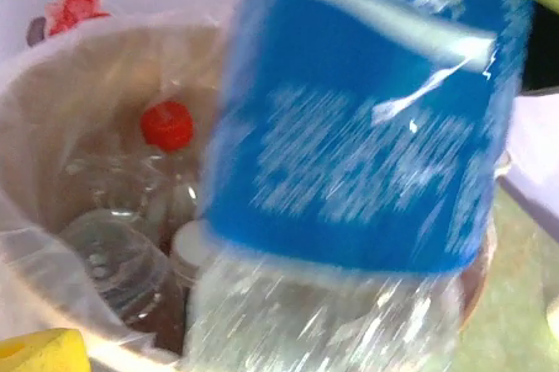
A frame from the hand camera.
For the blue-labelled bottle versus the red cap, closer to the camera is the blue-labelled bottle.
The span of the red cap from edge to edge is 3.0 centimeters.
